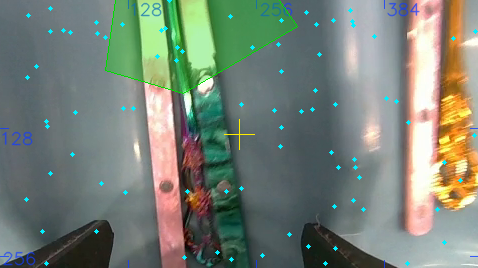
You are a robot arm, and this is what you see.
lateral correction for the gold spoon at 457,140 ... Right.
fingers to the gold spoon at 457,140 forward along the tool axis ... 0.047 m.
